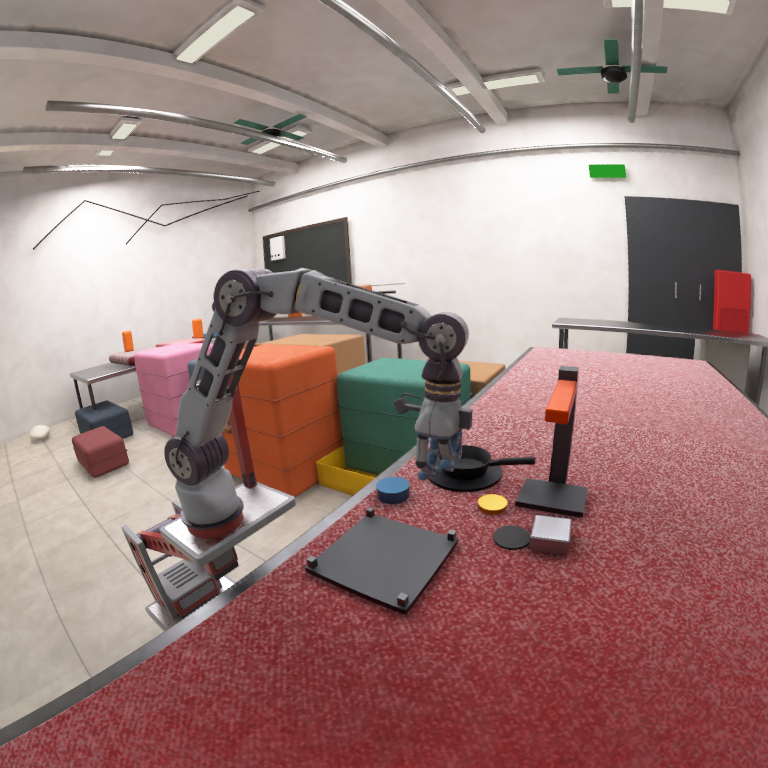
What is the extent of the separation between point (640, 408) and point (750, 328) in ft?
12.774

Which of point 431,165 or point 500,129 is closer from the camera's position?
point 500,129

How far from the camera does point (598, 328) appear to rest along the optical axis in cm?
340.5

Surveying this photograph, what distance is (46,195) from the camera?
12.196 feet

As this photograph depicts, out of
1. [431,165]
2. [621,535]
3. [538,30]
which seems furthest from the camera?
[431,165]

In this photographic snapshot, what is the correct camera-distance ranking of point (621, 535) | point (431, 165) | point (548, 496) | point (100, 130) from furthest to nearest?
point (431, 165) > point (100, 130) > point (548, 496) > point (621, 535)

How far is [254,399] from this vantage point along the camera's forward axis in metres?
2.510

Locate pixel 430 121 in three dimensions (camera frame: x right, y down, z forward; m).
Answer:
(0.708, -3.996, 4.869)

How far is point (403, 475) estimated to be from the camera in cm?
113.0

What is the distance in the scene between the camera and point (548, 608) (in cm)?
57.2

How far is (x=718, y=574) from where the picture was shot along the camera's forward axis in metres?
0.515

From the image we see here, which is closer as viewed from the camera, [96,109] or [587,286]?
[96,109]

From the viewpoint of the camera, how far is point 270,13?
206.6 centimetres

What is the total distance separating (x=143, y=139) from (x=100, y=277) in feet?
7.604

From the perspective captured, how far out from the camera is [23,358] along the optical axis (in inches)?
152.33

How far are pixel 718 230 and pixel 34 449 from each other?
9.179m

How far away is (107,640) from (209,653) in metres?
1.496

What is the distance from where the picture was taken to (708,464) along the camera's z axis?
931 millimetres

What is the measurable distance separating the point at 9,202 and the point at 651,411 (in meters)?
7.448

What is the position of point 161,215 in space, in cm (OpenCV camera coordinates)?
(-396.9, -300.6, 559.1)

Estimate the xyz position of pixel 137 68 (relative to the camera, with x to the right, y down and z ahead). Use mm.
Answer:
(-2228, -2852, 2107)

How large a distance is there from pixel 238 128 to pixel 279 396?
3.533 m

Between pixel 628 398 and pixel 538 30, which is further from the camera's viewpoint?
pixel 538 30
